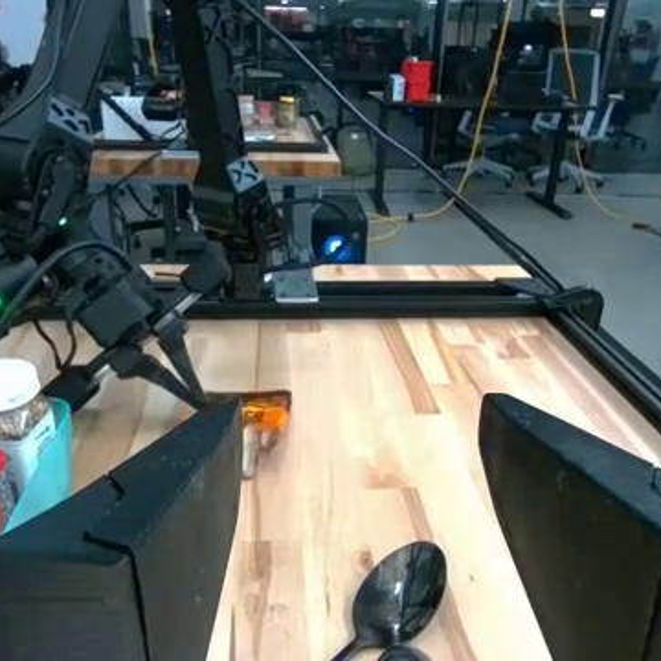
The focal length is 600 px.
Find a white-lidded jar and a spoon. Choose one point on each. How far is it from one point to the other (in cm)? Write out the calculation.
White-lidded jar: pixel (4, 423), depth ~ 35.9 cm
Spoon: pixel (401, 590), depth ~ 34.6 cm
Difference in the image plane ~ 25.6 cm
Depth difference = 35.9 - 34.6 = 1.3 cm
Total distance = sqrt(difference in the image plane**2 + depth difference**2) = sqrt(25.6**2 + 1.3**2) = 25.6 cm
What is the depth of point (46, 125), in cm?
43.5
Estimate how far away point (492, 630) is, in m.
0.35
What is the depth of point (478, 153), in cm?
476.3
